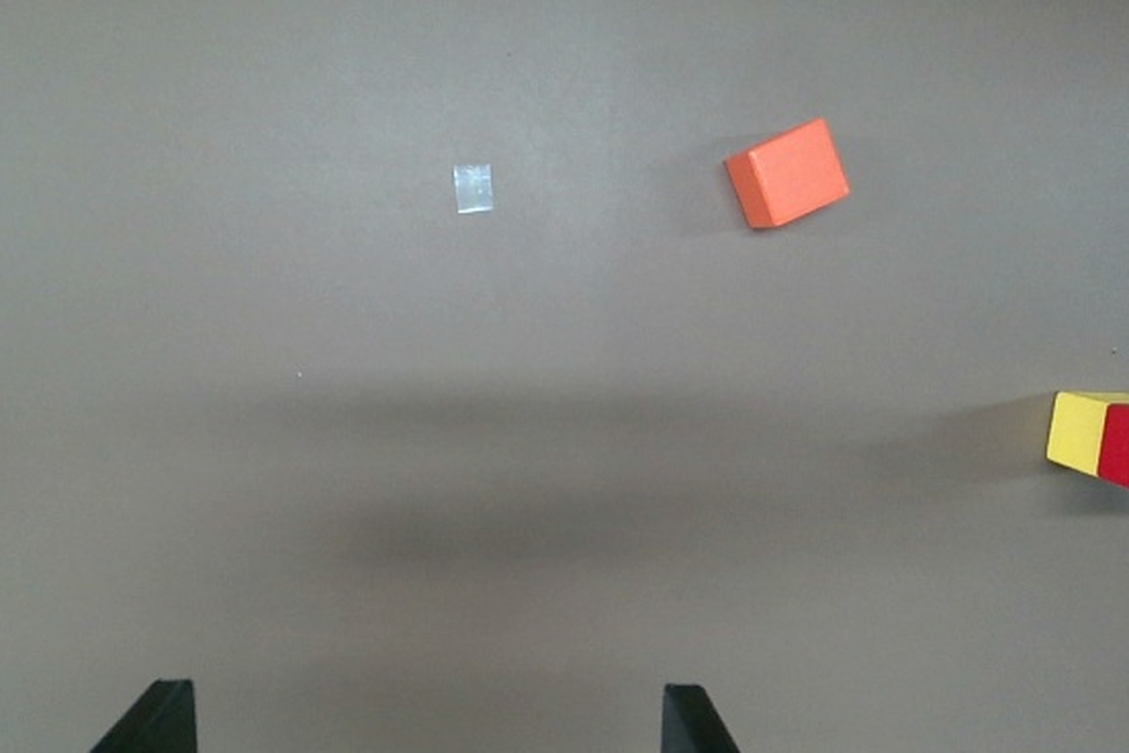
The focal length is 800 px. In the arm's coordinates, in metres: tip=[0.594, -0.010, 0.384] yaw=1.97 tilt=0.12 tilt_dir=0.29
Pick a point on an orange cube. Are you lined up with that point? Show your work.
Orange cube: at (790, 176)
Where the gripper would land: (473, 374)
Gap right in the picture: about 0.194 m
Gap up in the picture: about 0.125 m
Picture right, in the arm's axes = (cos(yaw), sin(yaw)) = (cos(1.97), sin(1.97)) = (-0.389, 0.921)
Picture up, in the arm's axes = (-sin(yaw), cos(yaw)) = (-0.921, -0.389)
Move = gap right * picture right + gap up * picture up = 0.194 * (-0.389, 0.921) + 0.125 * (-0.921, -0.389) = (-0.191, 0.130) m
New position = tip + move = (0.594, -0.010) + (-0.191, 0.130) = (0.403, 0.120) m
Length of the move = sqrt((-0.191)^2 + 0.130^2) = 0.231 m
Lined up (within 0.02 m)? 0.231 >= 0.02, so no
